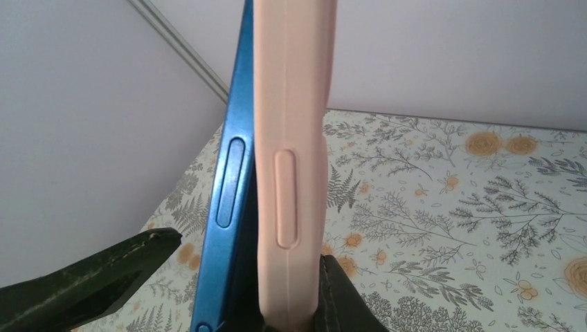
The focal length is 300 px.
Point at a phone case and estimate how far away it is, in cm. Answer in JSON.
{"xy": [294, 23], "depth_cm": 4.4}
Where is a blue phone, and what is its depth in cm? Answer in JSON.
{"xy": [229, 252], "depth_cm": 5.9}
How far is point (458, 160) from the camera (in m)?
0.388
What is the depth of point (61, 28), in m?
0.572
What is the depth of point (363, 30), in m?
0.384
